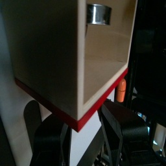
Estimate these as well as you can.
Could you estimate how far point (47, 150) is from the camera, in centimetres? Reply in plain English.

The distance between the lens and point (47, 150) is 7.0 cm.

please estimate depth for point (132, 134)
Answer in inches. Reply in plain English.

Point (132, 134) is at a depth of 2.8 in.

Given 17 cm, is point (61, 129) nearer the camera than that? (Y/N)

Y.

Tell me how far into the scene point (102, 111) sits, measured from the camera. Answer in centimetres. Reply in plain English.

Point (102, 111) appears at a camera distance of 11.6 cm.

